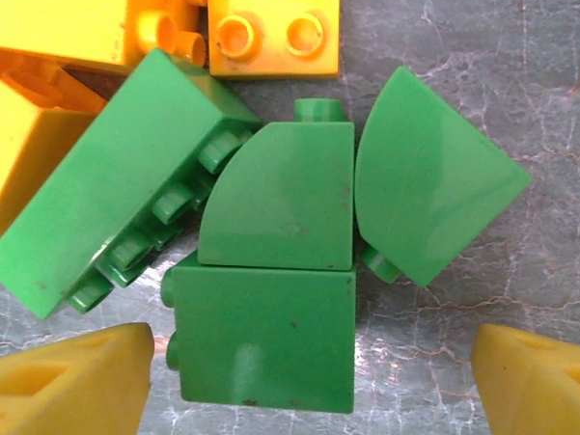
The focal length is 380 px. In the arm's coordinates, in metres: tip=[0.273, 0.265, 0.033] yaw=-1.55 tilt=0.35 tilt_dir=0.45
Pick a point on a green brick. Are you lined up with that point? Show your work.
Green brick: at (145, 164)
Going straight down, the gripper lands at: (314, 342)
Gap right in the picture ≈ -0.031 m
Gap up in the picture ≈ 0.045 m
Picture right, in the arm's axes = (cos(yaw), sin(yaw)) = (cos(-1.55), sin(-1.55)) = (0.021, -1.000)
Picture up, in the arm's axes = (-sin(yaw), cos(yaw)) = (1.000, 0.021)
Move = gap right × picture right + gap up × picture up = -0.031 × (0.021, -1.000) + 0.045 × (1.000, 0.021) = (0.044, 0.032) m
Target = tip + move = (0.273, 0.265) + (0.044, 0.032) = (0.317, 0.297) m
Distance to move = √(0.044² + 0.032²) = 0.054 m
Lined up (within 0.02 m)? 0.054 ≥ 0.02, so no
